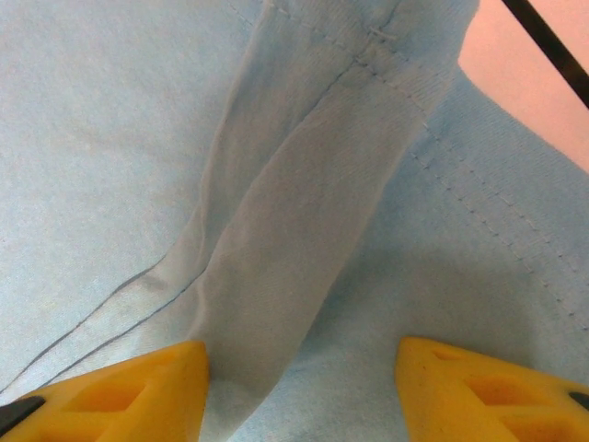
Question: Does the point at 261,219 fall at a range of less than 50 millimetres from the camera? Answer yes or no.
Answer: No

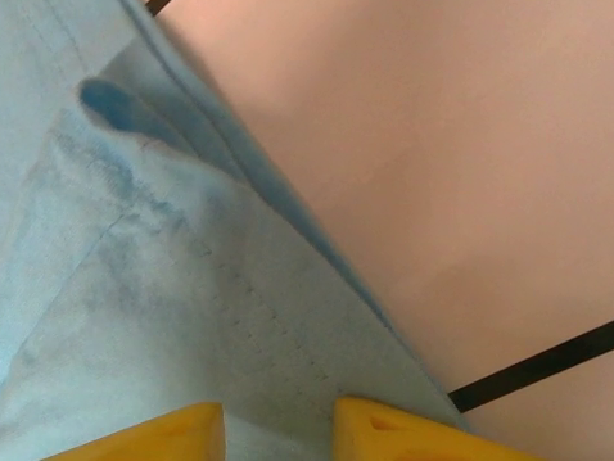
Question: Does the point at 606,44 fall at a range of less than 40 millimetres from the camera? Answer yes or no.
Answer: No

